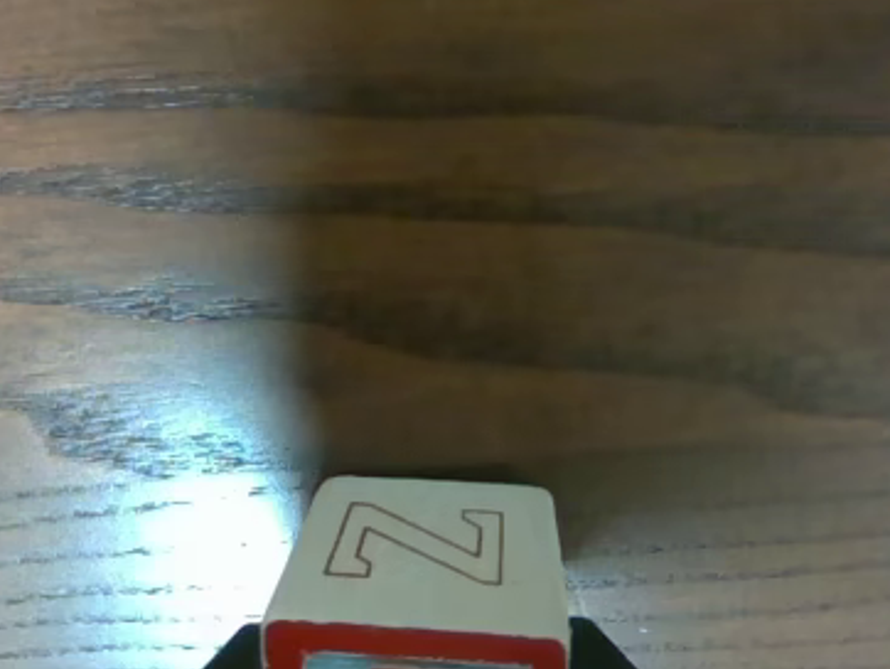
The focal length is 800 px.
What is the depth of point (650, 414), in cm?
10.2
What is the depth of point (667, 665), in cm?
11.4
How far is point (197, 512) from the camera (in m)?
0.109
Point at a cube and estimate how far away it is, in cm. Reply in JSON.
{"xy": [419, 611], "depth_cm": 7.9}
